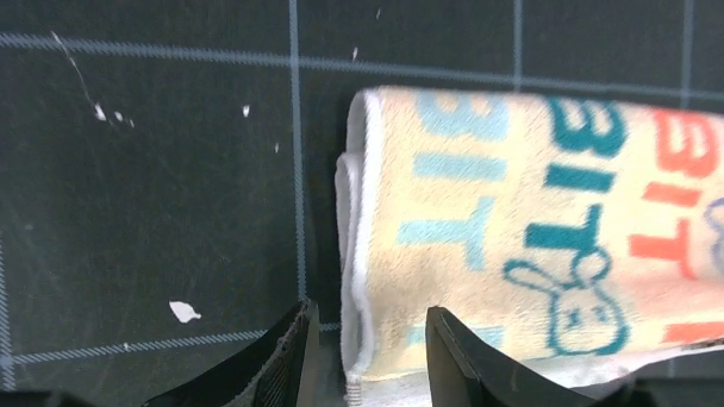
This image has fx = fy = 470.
### Is the towel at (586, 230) to your left, gripper-wise?
no

### After going 0.03 m forward, am I still short of the towel?
yes

